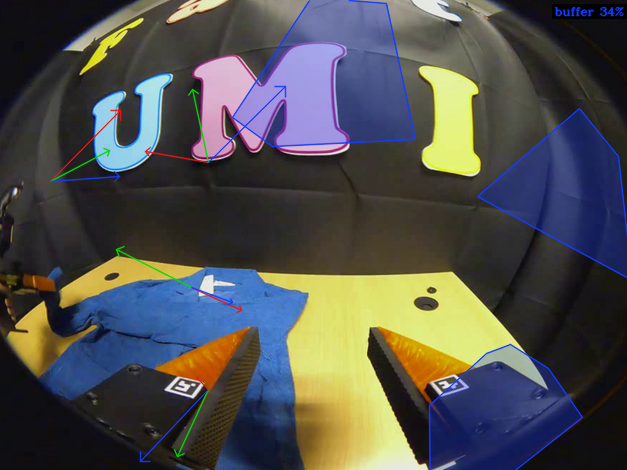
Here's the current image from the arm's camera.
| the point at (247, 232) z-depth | 53.9cm |
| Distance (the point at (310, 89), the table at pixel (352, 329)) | 52.6cm |
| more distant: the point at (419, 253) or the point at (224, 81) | the point at (419, 253) |
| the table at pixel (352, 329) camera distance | 37.1cm |
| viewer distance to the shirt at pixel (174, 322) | 34.5cm |
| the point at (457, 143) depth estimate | 39.5cm |
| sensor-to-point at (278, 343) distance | 33.2cm |
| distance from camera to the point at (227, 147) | 43.9cm |
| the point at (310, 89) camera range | 37.1cm |
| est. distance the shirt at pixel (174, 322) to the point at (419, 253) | 58.1cm |
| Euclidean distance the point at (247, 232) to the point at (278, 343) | 31.2cm |
